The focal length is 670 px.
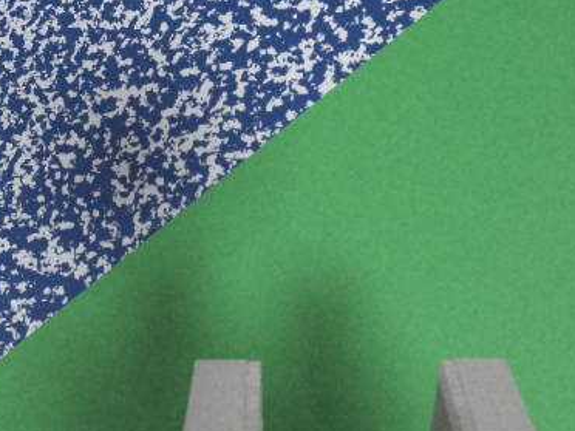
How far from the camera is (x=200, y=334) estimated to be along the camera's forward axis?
0.652 feet

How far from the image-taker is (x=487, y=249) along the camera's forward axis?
0.18m

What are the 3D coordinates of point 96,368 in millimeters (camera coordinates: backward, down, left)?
(-205, 47, 59)

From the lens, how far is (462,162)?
0.19 metres

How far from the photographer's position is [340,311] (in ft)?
0.62

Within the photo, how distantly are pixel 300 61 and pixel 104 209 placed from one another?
80 millimetres

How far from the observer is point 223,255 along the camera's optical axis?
0.668 ft

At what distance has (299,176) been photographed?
0.668 feet

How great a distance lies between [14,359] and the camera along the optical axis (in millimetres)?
213

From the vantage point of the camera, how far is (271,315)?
0.20 meters

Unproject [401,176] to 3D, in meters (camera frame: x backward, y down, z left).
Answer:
(-0.195, -0.011, -0.033)

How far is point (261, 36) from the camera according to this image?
0.726 feet

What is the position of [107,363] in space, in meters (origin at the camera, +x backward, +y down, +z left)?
(-0.204, 0.045, 0.055)
